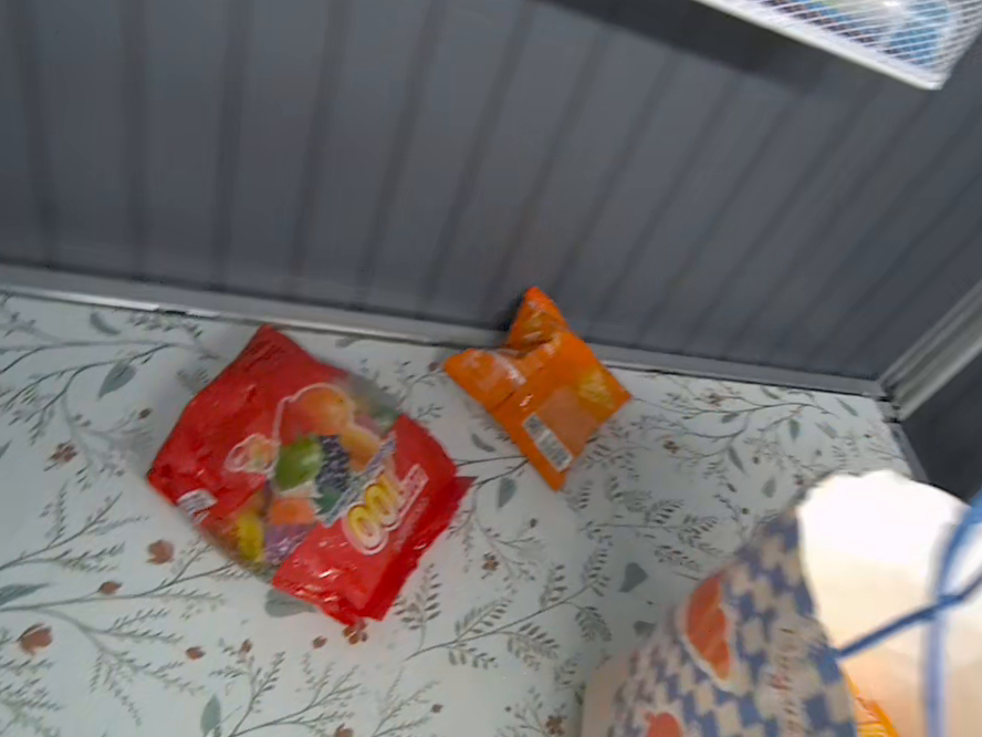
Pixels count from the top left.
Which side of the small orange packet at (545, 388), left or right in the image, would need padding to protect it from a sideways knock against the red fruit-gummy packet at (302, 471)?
Left.
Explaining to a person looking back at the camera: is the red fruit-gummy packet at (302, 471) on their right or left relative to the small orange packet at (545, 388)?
Right.
